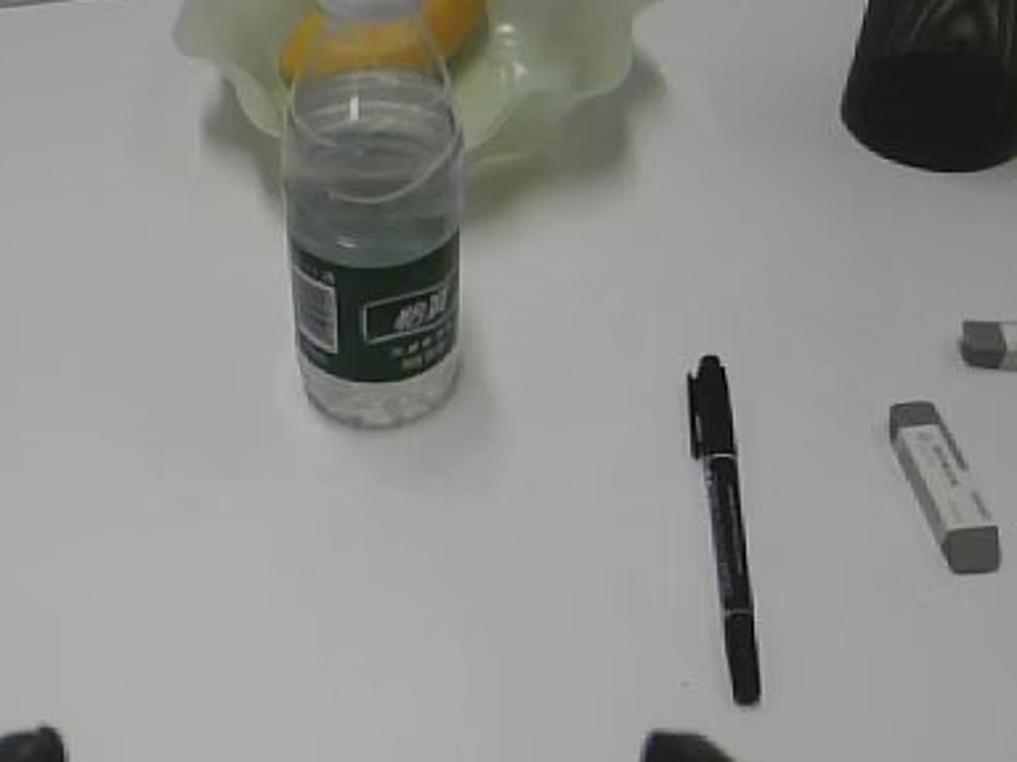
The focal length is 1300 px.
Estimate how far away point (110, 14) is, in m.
0.680
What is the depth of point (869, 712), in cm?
38.9
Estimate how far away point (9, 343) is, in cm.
52.0
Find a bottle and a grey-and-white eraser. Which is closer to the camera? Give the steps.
Bottle: pixel (373, 150), depth: about 39.8 cm
Grey-and-white eraser: pixel (928, 450), depth: about 44.2 cm
Compare the depths: 39.8 < 44.2
Answer: bottle
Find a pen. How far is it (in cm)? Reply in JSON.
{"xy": [707, 388], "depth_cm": 46.8}
